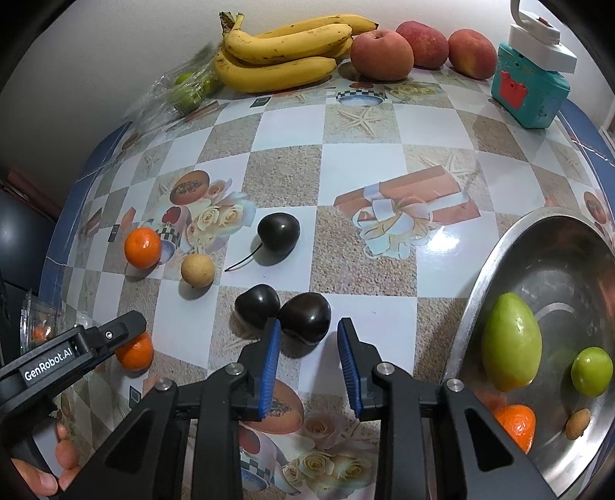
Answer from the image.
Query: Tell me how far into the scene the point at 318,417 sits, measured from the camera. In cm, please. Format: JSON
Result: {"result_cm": 12.0}
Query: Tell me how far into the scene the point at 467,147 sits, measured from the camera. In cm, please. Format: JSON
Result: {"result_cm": 14.9}
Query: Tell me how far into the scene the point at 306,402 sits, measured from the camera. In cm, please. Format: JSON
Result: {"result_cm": 12.5}
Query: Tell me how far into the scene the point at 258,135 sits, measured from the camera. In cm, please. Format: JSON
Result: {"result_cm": 20.3}
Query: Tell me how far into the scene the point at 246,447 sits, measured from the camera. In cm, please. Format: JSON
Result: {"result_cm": 12.0}
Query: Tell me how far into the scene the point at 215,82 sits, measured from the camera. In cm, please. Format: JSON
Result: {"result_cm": 25.7}
